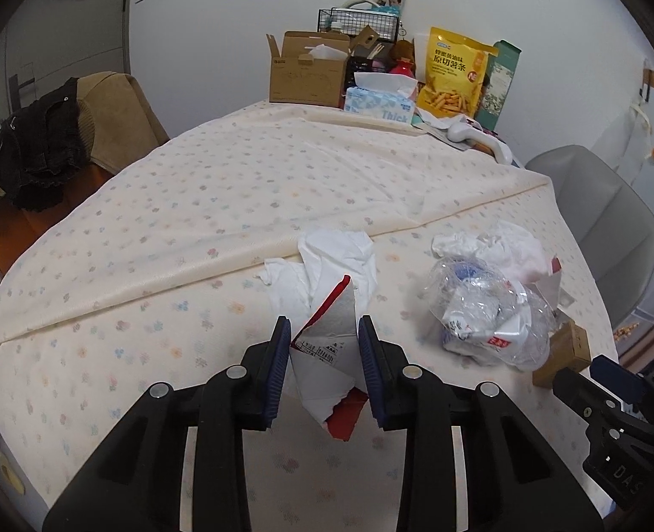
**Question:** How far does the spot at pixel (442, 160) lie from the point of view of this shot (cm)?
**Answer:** It's 35.3 centimetres away.

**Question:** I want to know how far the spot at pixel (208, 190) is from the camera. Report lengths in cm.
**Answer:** Close to 24.4 centimetres.

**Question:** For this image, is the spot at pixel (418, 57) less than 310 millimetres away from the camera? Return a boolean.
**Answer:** False

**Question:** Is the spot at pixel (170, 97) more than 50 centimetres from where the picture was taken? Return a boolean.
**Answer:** True

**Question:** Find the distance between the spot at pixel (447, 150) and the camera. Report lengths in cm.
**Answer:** Roughly 41.2 centimetres from the viewpoint.

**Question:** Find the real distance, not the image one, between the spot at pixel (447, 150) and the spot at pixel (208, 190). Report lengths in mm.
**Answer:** Estimated: 406 millimetres.

